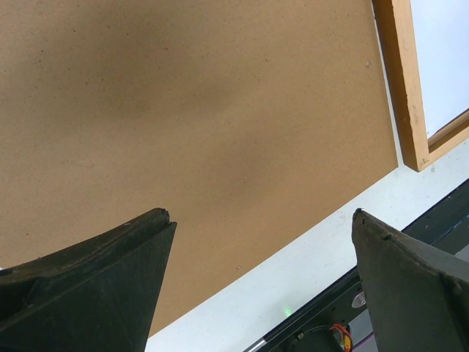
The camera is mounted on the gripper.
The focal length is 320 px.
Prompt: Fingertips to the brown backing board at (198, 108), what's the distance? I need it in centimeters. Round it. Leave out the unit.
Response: 10

